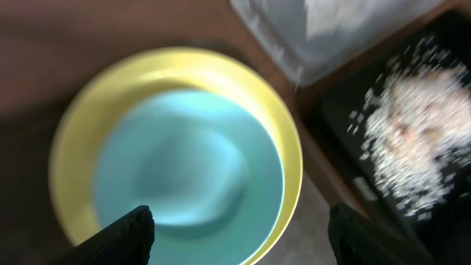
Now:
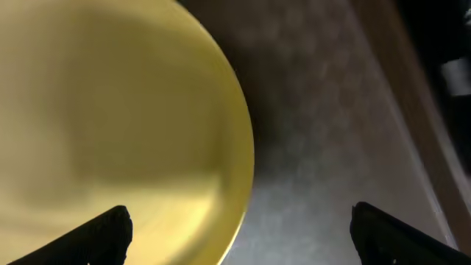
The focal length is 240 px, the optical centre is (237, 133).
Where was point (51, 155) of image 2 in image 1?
out of view
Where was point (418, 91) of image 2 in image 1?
[344, 199]
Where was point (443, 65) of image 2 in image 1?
[353, 181]
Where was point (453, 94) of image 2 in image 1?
[366, 199]
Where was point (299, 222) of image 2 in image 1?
out of view
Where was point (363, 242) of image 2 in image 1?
on the gripper
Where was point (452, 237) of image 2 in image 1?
out of view
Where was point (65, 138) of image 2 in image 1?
out of view
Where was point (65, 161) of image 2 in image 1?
out of view
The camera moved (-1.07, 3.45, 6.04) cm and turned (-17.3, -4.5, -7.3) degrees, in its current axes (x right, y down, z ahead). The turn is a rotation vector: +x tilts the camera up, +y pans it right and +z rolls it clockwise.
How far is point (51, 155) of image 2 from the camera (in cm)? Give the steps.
In image 1: out of view, so can't triangulate
Depth by eye ≈ 12.6 cm
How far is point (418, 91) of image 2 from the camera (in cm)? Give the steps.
In image 1: (344, 199)
Lens distortion: small
Without the rotation = (344, 199) rotated by (17.3, 4.5, 7.3) degrees = (357, 140)
Shift in x = 357 - 418 = -61 px
Pixels from centre = 357 - 237 = 120 px
Depth = (focal length * move right - pixels from centre * move ahead) / shift = (240 * (-1.07) - 120 * 6.04) / (-61) = (-256.8 - 724.8) / (-61) = -981.6 / (-61) = 16.1 cm
